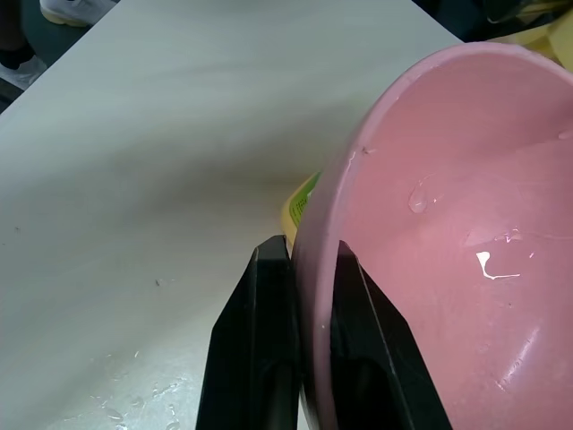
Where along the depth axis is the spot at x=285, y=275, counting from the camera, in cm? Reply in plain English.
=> Measured from the camera, the spot at x=285, y=275 is 6.9 centimeters away.
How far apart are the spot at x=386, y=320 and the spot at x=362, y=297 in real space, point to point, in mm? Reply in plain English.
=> The distance from the spot at x=386, y=320 to the spot at x=362, y=297 is 6 millimeters.
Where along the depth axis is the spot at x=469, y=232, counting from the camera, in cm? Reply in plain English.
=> The distance from the camera to the spot at x=469, y=232 is 13.9 centimeters.
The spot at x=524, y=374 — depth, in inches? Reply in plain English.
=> The z-distance from the camera to the spot at x=524, y=374 is 5.6 inches.
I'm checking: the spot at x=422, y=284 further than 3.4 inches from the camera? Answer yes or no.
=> yes
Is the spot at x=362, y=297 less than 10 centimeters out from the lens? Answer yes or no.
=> yes
